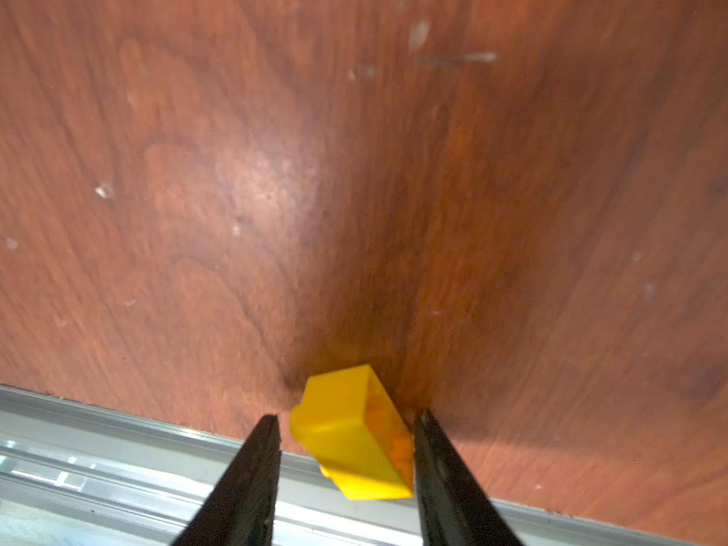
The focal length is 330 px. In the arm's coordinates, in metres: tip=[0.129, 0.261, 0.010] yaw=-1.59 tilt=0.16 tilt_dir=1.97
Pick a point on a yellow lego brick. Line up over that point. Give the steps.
Yellow lego brick: at (348, 442)
Spot straight below the gripper: (351, 435)
Error right in the picture: about 0.001 m
Error up in the picture: about 0.014 m, after correcting for the viewing angle (in raw pixels, the point is below the landing spot)
Picture right, in the arm's axes = (cos(yaw), sin(yaw)) = (cos(-1.59), sin(-1.59)) = (-0.019, -1.000)
Picture up, in the arm's axes = (-sin(yaw), cos(yaw)) = (1.000, -0.019)
Move = error right * picture right + error up * picture up = 0.001 * (-0.019, -1.000) + 0.014 * (1.000, -0.019) = (0.014, -0.001) m
Target = tip + move = (0.129, 0.261) + (0.014, -0.001) = (0.143, 0.260) m
Distance to move = sqrt(0.014^2 + (-0.001)^2) = 0.014 m
Already lined up (within 0.02 m)? 0.014 < 0.02, so yes
